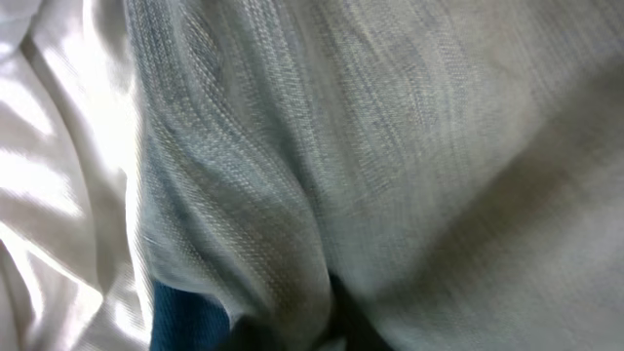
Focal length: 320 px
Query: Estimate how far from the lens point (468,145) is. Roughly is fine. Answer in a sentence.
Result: Point (468,145) sits about 10 cm away.
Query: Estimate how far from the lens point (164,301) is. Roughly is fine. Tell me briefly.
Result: 10 cm or so.
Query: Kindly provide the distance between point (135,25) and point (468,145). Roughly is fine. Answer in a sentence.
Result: The distance is about 10 cm.
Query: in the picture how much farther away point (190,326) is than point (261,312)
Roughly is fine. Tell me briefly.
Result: Around 3 cm deeper.
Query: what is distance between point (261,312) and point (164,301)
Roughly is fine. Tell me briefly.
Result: About 4 cm apart.
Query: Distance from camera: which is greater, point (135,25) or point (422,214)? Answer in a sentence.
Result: Point (422,214) is more distant.
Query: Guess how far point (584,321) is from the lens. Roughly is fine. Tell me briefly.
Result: Approximately 11 cm.
